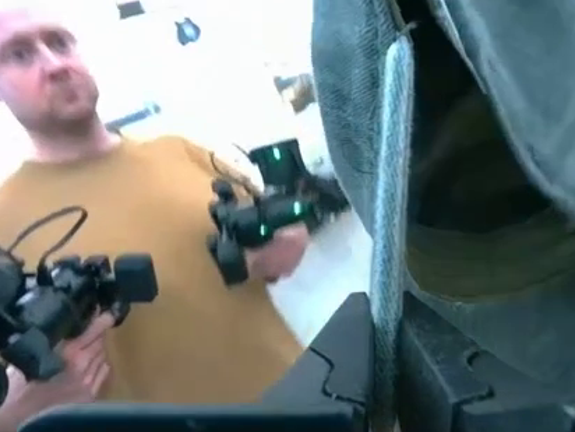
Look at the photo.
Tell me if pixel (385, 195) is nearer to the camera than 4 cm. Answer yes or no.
no
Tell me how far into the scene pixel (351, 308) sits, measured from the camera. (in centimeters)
Pixel (351, 308) sits about 9.1 cm away.
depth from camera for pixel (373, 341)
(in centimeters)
Somewhere near 7.9 cm.
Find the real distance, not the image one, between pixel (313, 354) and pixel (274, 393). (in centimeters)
That's roughly 1.2 cm.
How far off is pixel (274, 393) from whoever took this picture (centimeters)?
Looks like 6.0 cm.
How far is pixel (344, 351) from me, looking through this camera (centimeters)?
It's roughly 7.1 cm from the lens.
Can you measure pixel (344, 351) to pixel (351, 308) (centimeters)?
roughly 2.1 cm
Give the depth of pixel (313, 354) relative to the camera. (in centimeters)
About 7.0 cm.
